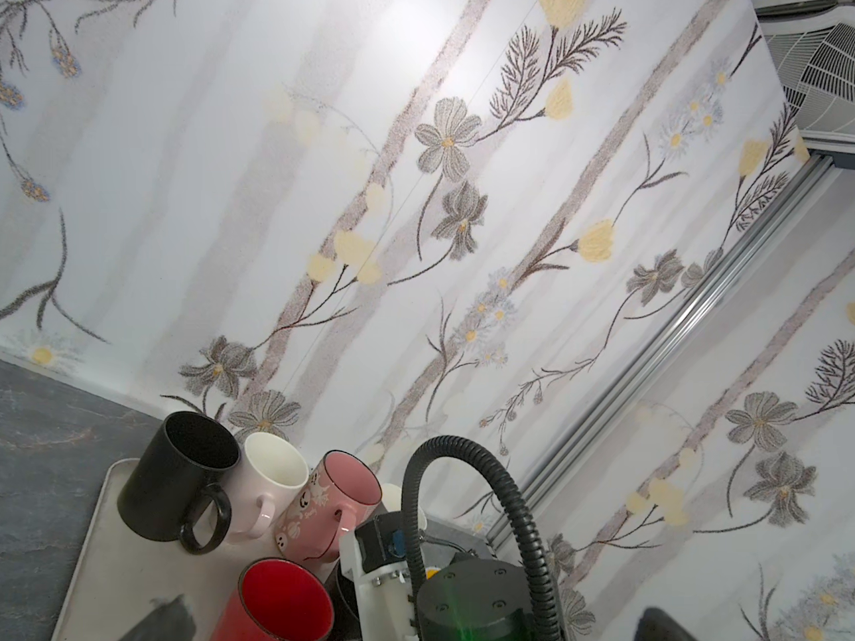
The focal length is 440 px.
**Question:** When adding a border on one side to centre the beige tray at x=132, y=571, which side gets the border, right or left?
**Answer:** left

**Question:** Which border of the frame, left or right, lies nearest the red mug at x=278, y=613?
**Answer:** left

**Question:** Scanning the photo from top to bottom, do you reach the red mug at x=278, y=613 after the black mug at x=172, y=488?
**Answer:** yes

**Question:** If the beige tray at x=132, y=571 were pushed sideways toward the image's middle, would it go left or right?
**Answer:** right

